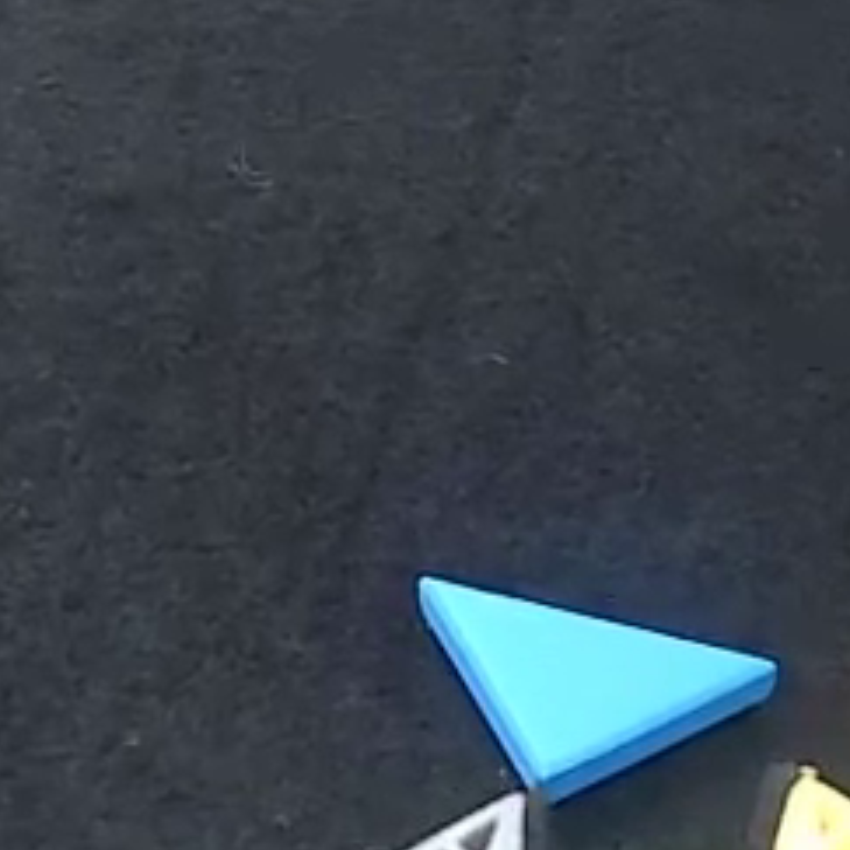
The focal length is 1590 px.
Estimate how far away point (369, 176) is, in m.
0.227
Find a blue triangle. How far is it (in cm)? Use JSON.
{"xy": [585, 697], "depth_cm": 17.0}
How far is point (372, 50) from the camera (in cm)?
24.3
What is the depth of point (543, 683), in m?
0.171
